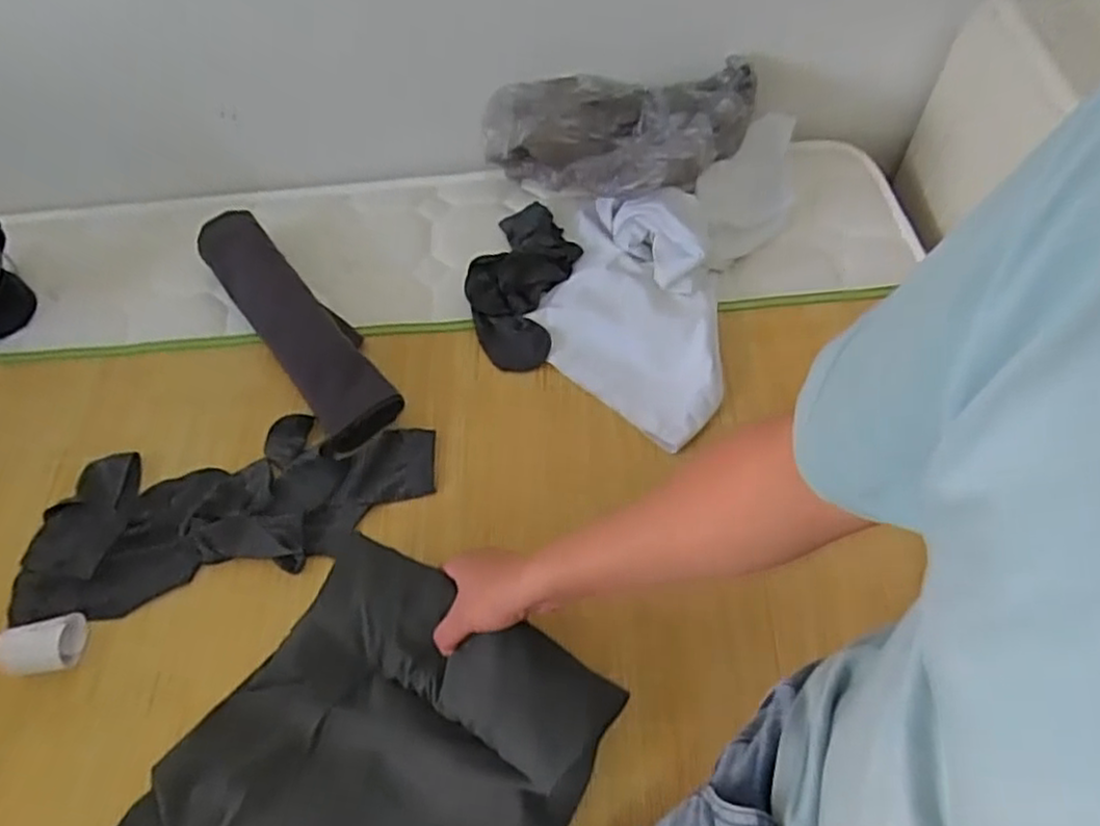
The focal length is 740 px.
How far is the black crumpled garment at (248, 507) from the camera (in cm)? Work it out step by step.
Edges: (20, 560), (436, 455)
True size ≈ 43.2 cm
Size in pixels = √((436 - 20)² + (560 - 455)²) = 429 px
Depth = focal length · true size / size in pixels = 740 · 43.2 / 429 = 74.5 cm
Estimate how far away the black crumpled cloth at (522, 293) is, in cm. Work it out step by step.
Edges: (544, 205), (492, 362)
True size ≈ 20.0 cm
Size in pixels = √((544 - 492)² + (362 - 205)²) = 165 px
Depth = focal length · true size / size in pixels = 740 · 20.0 / 165 = 89.7 cm
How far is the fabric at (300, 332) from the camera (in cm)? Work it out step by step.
Edges: (227, 211), (373, 436)
True size ≈ 30.9 cm
Size in pixels = √((373 - 227)² + (436 - 211)²) = 268 px
Depth = focal length · true size / size in pixels = 740 · 30.9 / 268 = 85.3 cm
